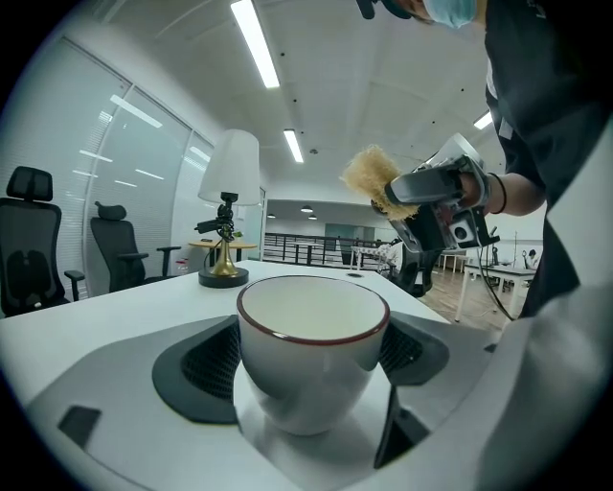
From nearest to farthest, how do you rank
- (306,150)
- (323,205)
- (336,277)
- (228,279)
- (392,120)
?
(228,279), (336,277), (392,120), (306,150), (323,205)

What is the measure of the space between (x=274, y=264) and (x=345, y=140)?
4.33m

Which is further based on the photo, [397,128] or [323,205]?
[323,205]

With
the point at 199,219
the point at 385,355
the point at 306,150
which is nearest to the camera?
the point at 385,355

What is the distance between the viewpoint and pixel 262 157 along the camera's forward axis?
4147mm

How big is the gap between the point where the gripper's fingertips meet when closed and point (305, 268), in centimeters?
51.7

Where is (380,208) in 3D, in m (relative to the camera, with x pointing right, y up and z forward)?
(0.079, 0.039, 0.146)

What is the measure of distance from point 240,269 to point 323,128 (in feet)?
13.71

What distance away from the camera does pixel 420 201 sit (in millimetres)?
116

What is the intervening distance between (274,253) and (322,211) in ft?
7.71

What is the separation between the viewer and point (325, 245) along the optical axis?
4.99m

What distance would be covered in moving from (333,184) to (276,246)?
9.833ft

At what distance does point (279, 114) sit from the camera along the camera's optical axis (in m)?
2.60

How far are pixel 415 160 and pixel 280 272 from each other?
5539 millimetres

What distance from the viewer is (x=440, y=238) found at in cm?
15.5

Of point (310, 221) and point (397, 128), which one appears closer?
point (397, 128)

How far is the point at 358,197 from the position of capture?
4703mm

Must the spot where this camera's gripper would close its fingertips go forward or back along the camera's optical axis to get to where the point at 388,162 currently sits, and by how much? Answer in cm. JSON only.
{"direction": "forward", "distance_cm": 1.9}

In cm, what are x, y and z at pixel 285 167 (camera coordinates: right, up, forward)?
(-79.5, 273.8, 474.9)

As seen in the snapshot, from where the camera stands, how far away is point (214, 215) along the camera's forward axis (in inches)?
91.17

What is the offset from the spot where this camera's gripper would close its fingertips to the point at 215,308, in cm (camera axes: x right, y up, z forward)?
(-16.3, -5.4, 9.8)

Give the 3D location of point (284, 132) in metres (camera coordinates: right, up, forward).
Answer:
(-0.453, 2.168, 2.384)

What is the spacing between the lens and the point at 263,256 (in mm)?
5115

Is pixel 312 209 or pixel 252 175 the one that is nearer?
pixel 252 175

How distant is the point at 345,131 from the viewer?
124.69 inches

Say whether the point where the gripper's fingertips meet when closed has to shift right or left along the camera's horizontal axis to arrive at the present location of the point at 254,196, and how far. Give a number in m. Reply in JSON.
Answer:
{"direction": "left", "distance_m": 0.143}

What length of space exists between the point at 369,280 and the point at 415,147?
4.81m
